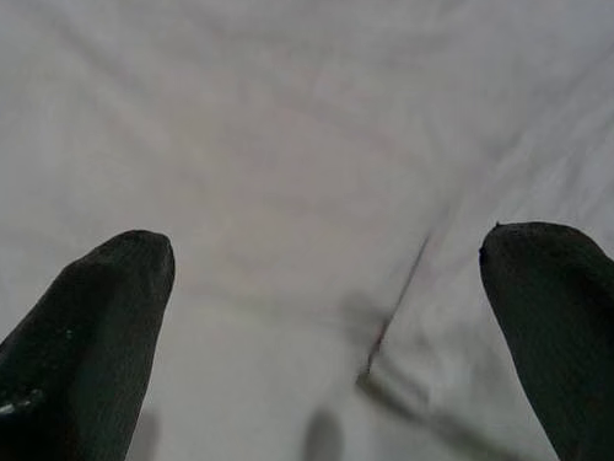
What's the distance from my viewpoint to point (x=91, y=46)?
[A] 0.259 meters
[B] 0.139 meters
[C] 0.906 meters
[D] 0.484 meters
A
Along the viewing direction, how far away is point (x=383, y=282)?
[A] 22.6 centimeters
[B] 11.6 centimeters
A
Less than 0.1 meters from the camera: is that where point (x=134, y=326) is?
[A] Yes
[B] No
A
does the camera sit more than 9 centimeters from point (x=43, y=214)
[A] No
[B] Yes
B
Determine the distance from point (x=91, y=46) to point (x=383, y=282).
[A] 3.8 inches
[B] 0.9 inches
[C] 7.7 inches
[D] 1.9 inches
C
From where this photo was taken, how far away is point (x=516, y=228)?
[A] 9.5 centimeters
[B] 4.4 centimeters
A
